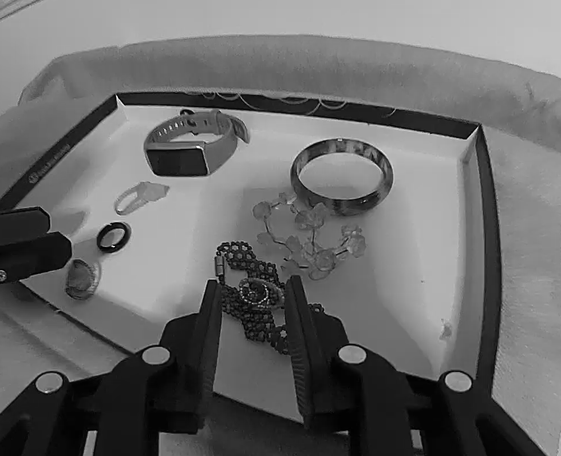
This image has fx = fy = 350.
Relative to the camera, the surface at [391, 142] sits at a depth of 0.219 metres.
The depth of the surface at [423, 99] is 0.260 metres.
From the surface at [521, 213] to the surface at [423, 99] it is 0.132 metres.
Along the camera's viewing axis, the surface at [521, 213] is 0.175 metres out.
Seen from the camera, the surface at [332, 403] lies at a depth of 0.072 metres.
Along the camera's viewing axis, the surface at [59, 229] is 0.209 metres out.
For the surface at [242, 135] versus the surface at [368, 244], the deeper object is the surface at [242, 135].
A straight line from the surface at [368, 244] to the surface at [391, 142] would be 0.082 metres long.
